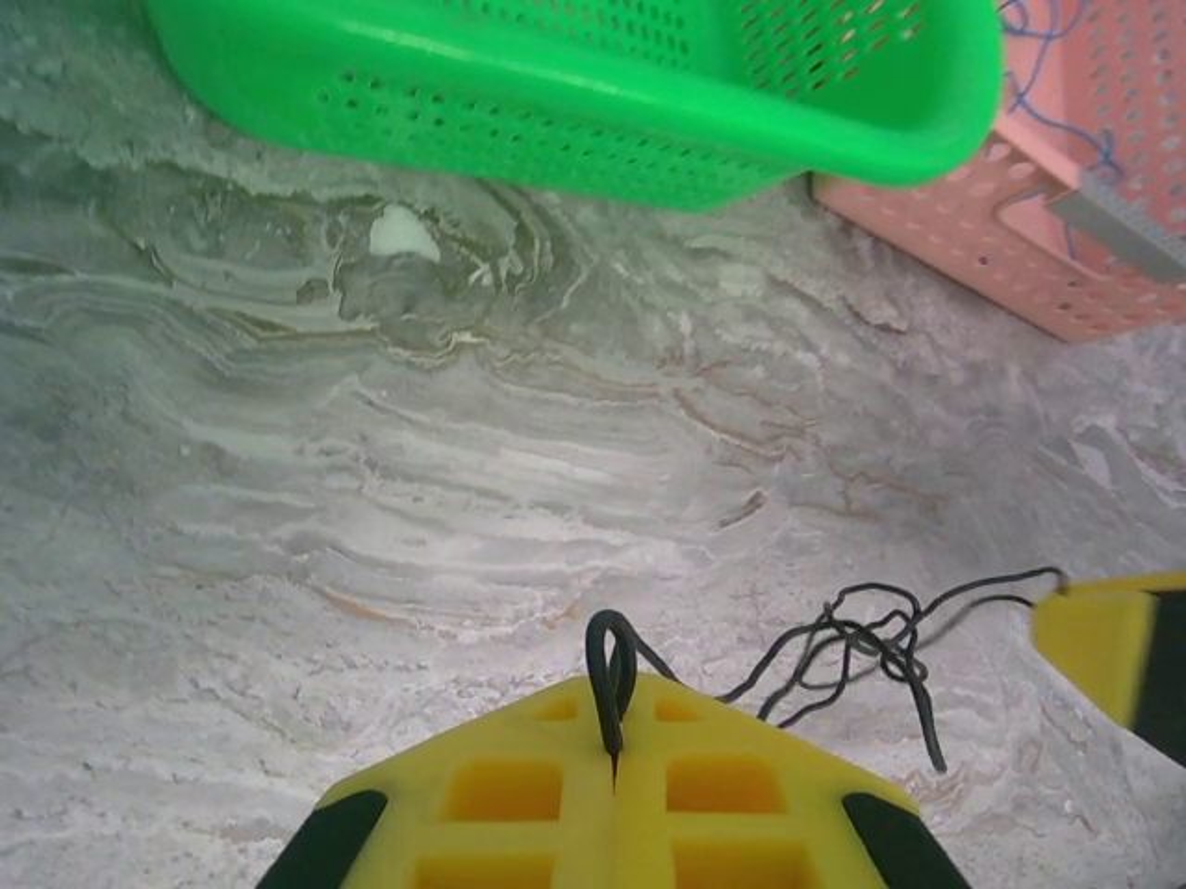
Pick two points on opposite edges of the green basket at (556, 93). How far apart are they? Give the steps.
Actual size ~ 22.9 cm
Edge pixels: (204, 105), (997, 105)
Apparent size = 997 - 204 = 793 px
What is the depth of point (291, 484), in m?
0.194
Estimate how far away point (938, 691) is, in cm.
29.0
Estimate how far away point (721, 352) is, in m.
0.274
